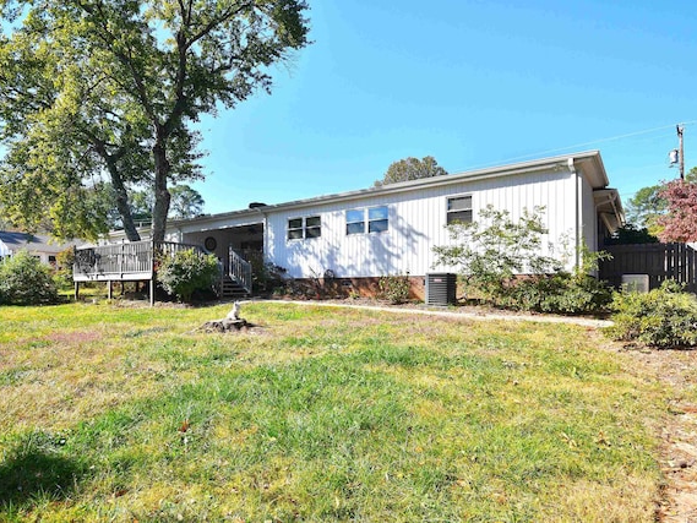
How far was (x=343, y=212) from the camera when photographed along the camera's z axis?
14055 millimetres

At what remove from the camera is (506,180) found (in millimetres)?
10664

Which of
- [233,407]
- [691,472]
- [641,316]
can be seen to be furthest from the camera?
[641,316]

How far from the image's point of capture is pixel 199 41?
17.8m

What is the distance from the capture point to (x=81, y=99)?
1518 cm

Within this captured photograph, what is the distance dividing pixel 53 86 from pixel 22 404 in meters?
17.8

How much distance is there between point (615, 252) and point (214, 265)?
42.8ft

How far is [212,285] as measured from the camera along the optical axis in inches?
564

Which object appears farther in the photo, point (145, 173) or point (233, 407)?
point (145, 173)

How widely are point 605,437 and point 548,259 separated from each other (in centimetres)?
771

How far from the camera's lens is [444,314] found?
930 cm

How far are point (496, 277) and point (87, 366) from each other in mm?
8766

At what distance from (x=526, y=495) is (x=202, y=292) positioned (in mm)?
13993

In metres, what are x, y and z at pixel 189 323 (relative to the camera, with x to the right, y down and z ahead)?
(-3.38, 1.33, 8.28)

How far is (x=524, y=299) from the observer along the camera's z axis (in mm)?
9344

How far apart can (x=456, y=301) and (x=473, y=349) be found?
18.0 feet

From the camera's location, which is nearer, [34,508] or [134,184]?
[34,508]

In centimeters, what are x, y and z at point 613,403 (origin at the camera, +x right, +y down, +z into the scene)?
(240, 129, 352)

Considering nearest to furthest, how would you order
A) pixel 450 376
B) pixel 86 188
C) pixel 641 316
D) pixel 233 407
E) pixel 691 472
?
pixel 691 472, pixel 233 407, pixel 450 376, pixel 641 316, pixel 86 188

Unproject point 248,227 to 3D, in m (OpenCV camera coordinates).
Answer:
(-5.13, -1.76, 19.92)

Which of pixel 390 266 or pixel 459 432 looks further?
pixel 390 266

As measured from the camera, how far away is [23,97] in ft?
53.2

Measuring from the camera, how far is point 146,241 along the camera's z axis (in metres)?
13.6
